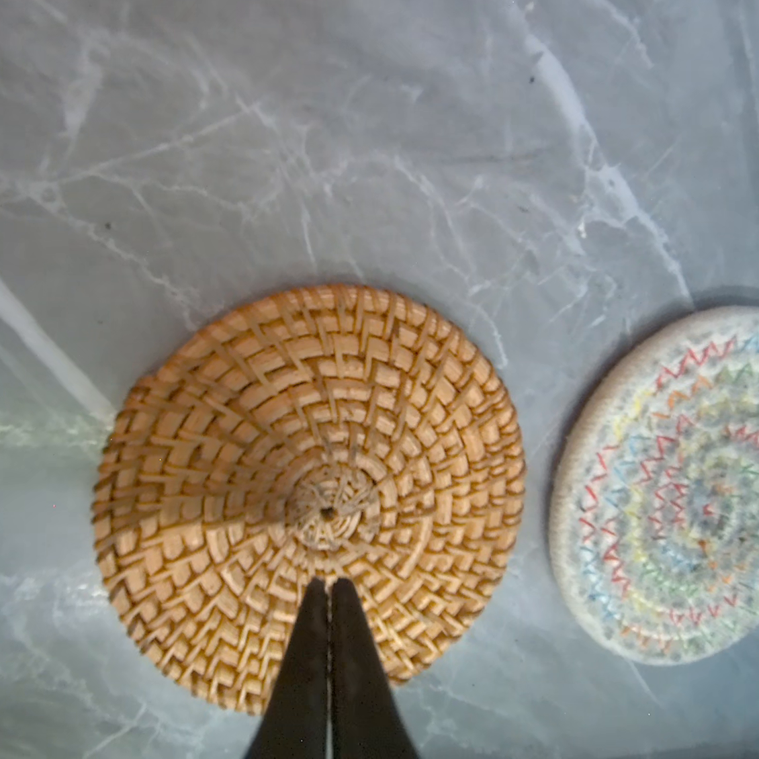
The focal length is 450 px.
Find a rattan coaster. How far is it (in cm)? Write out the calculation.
Location: (318, 444)
Edges: (95, 541), (521, 447)
Span in pixels = sqrt((521 - 95)**2 + (541 - 447)**2) = 436 px
Actual span ~ 10.5 cm
Distance = focal length * actual span / span in pixels = 450 * 10.5 / 436 = 10.8 cm
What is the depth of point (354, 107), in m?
0.10
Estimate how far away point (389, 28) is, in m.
0.10
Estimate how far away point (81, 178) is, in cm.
9.1
